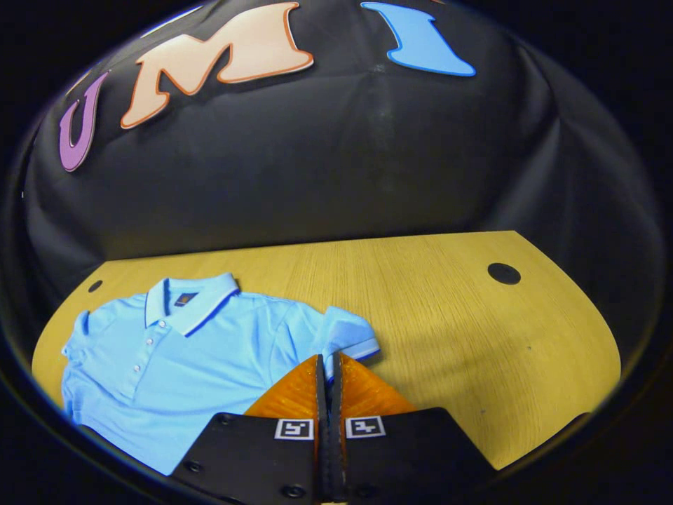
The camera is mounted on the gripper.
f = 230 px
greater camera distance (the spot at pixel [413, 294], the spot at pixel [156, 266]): The spot at pixel [156, 266].
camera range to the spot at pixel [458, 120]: 277 millimeters.
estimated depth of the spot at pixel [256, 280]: 309 millimeters.
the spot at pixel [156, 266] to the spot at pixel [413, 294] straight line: 491 millimeters.
